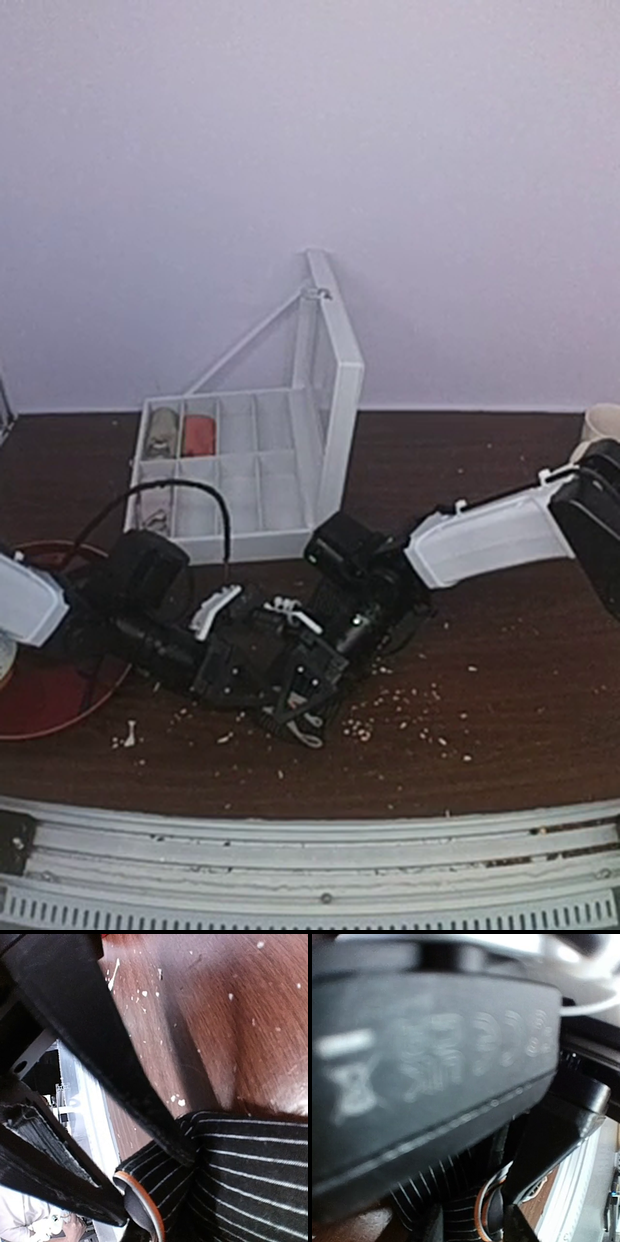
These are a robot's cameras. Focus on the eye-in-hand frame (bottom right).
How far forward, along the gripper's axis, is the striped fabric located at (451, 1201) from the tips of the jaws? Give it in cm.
0.7 cm.
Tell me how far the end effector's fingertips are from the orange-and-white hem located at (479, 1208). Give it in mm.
11 mm.
